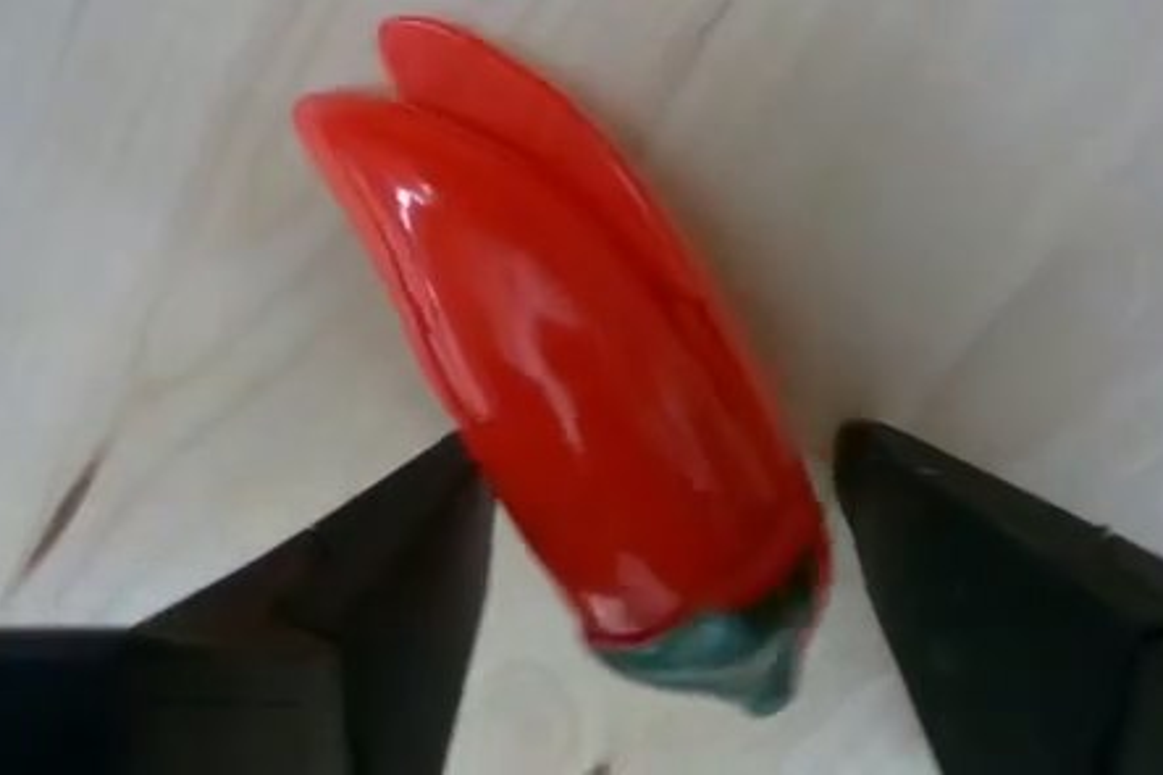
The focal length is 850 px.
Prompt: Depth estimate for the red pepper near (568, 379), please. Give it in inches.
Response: Approximately 3.3 inches

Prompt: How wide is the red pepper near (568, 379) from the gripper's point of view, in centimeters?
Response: Approximately 3.0 centimeters

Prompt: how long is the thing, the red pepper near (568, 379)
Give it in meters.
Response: Approximately 0.086 meters

